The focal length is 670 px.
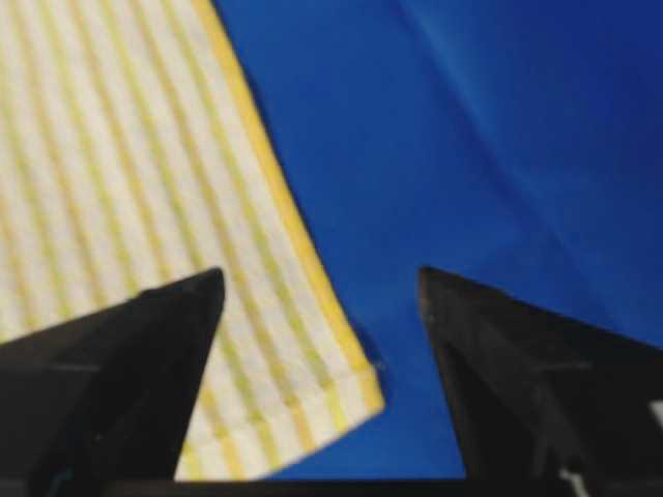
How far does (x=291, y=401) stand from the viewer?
0.241m

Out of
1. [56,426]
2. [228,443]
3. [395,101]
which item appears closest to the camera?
[56,426]

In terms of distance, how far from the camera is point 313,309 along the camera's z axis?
25.3cm

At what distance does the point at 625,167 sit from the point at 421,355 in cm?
11.7

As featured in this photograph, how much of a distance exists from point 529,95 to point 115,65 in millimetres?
179

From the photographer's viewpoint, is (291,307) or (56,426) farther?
(291,307)

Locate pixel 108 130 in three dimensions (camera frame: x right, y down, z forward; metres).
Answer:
(-0.091, -0.053, 0.279)

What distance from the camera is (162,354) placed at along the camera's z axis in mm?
111

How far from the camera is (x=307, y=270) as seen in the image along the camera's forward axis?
0.258 m

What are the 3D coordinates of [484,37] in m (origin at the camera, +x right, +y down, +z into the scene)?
(0.070, -0.098, 0.300)

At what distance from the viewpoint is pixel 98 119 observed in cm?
28.1

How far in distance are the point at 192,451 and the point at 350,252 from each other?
9.4 centimetres

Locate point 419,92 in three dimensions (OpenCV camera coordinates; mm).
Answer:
(39, -71, 289)

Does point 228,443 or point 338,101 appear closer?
point 228,443

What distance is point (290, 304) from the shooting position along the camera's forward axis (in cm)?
25.3

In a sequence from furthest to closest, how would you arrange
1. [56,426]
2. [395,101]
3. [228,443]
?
[395,101] > [228,443] > [56,426]

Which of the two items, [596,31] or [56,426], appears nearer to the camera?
[56,426]

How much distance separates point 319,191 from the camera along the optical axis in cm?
27.1

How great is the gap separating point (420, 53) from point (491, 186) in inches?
2.79

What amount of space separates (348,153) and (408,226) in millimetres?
40

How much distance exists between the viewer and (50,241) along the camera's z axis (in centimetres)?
26.1

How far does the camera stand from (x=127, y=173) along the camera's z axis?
27.3 centimetres
